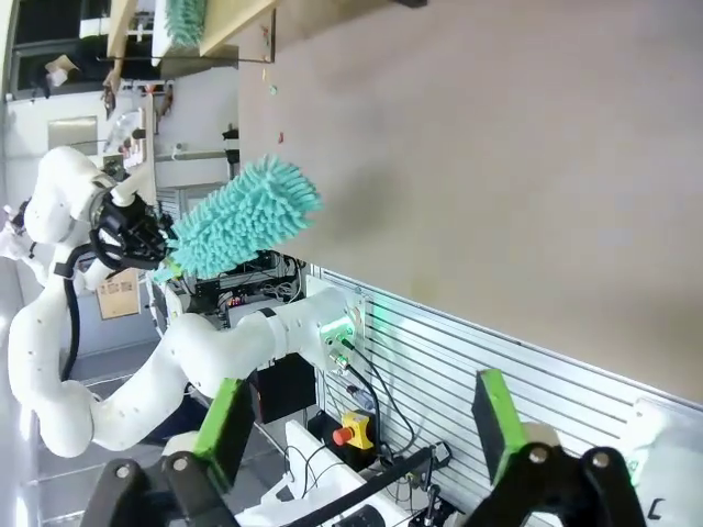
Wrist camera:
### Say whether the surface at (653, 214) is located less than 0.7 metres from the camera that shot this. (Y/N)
Y

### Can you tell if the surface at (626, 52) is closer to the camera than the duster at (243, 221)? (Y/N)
Y

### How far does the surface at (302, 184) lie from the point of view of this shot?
Estimated at 45.2 centimetres.

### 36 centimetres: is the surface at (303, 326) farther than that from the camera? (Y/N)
Y

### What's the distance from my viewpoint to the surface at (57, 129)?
The surface at (57, 129) sits about 366.8 centimetres away.

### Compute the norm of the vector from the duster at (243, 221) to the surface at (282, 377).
Estimated: 190.2 centimetres.

